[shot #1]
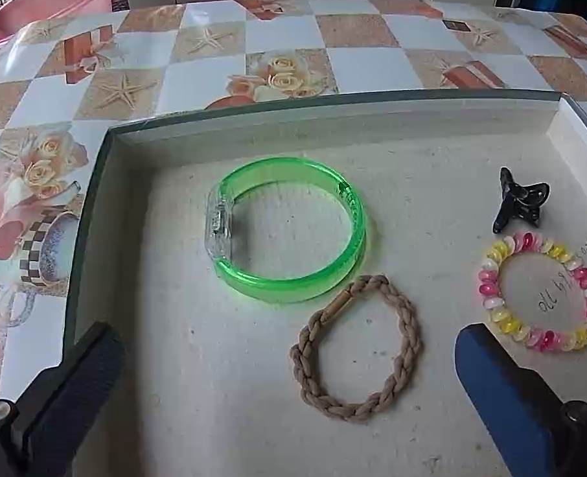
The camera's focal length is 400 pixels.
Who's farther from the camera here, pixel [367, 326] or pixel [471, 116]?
pixel [471, 116]
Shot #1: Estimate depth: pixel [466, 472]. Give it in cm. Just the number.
12.8
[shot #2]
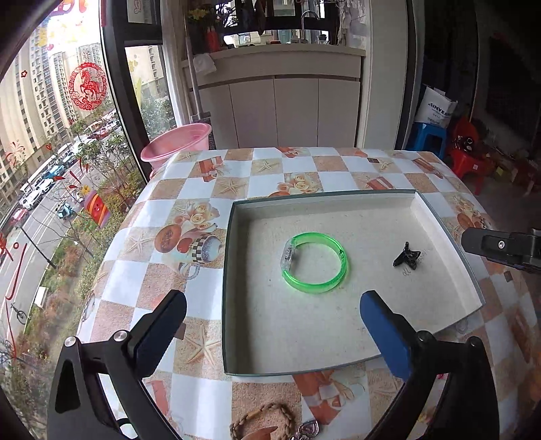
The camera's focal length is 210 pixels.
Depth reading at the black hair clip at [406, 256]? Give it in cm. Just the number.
21.7
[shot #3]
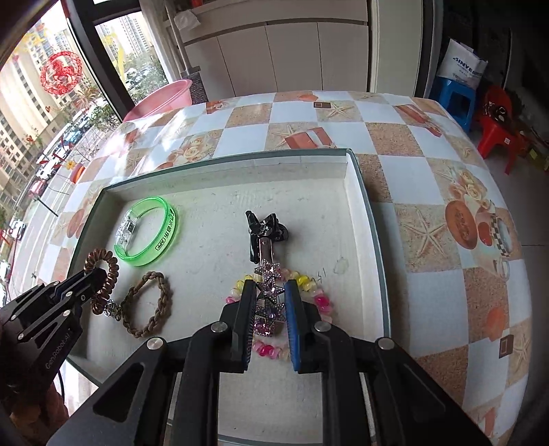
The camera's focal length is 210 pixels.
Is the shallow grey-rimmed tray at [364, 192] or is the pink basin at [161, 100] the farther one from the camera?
pink basin
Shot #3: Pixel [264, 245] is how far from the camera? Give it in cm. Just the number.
14.8
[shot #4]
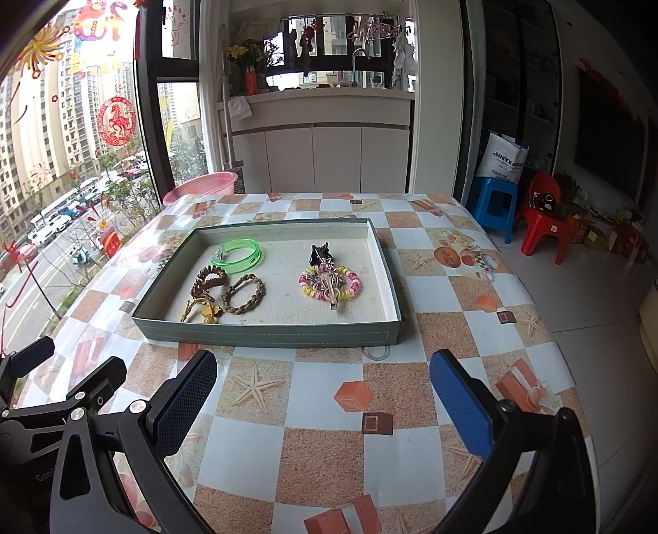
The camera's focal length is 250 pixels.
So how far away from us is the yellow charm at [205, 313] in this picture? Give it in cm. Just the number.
26.9
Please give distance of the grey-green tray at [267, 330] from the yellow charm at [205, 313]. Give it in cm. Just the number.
9.8
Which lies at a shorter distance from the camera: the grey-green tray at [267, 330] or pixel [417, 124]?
grey-green tray at [267, 330]
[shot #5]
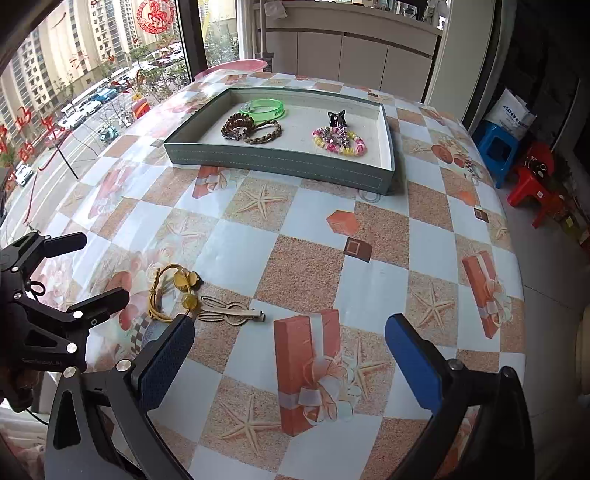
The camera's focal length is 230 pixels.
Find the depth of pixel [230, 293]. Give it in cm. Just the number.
18.2
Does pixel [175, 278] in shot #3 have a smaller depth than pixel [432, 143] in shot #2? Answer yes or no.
Yes
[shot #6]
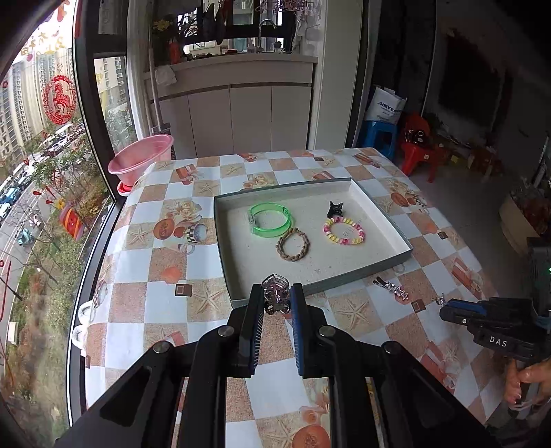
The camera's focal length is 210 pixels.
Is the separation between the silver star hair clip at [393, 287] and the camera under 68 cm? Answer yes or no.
Yes
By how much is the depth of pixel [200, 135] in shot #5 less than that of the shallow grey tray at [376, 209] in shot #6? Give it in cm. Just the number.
6.9
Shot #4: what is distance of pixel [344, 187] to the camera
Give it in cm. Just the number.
152.8
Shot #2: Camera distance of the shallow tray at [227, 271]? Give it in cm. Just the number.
20.4
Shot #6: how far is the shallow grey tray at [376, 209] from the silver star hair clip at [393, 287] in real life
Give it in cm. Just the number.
15.7
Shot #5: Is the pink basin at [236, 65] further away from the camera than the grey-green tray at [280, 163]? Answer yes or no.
Yes
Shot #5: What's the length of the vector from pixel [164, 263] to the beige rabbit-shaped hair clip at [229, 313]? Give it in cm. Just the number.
8.6
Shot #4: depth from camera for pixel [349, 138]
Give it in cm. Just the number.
130.6
